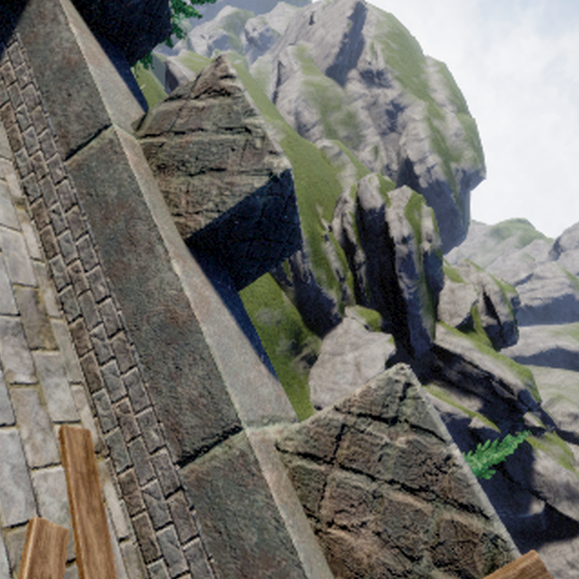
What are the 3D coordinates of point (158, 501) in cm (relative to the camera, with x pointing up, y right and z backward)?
(-135, -85, -399)

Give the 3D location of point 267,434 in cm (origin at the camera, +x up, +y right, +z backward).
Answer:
(-95, -15, -406)

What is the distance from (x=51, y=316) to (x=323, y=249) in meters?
53.1

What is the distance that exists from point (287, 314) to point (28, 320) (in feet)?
160

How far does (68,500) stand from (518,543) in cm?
6895

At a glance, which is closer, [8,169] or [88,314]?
[88,314]

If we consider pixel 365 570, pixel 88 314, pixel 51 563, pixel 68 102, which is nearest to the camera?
pixel 51 563

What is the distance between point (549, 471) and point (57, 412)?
215ft

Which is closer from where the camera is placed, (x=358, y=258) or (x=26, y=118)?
(x=26, y=118)

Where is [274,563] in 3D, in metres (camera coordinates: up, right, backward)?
(-1.57, -0.08, -3.61)

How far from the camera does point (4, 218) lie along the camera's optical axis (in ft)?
15.1

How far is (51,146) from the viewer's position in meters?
4.96

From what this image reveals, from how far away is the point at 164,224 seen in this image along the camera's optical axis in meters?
4.49

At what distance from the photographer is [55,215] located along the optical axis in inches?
189

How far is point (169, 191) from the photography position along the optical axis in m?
4.75

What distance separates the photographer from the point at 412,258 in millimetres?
56858

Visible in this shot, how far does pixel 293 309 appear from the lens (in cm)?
5450

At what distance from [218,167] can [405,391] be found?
7.35 feet

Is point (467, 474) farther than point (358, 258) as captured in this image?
No

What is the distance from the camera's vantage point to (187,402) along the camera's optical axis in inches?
158

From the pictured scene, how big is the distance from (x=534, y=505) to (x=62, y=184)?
66457 millimetres

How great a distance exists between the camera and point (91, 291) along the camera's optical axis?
451 cm

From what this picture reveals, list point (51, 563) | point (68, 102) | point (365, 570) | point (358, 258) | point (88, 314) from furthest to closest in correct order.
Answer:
1. point (358, 258)
2. point (68, 102)
3. point (88, 314)
4. point (365, 570)
5. point (51, 563)
